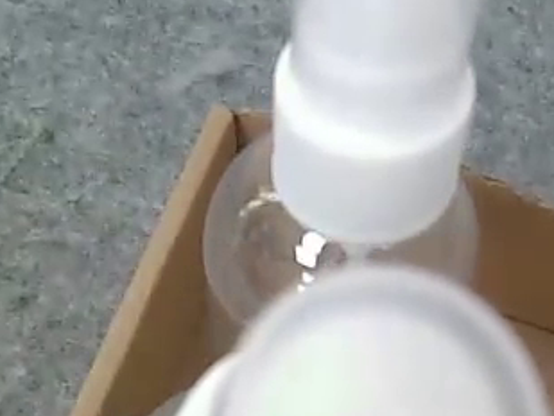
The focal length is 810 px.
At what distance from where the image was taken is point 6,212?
304mm

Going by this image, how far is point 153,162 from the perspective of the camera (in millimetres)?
322

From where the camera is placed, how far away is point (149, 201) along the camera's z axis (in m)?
0.312

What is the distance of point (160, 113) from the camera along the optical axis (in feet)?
1.099

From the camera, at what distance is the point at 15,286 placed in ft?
0.960

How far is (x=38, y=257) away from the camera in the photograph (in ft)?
0.976
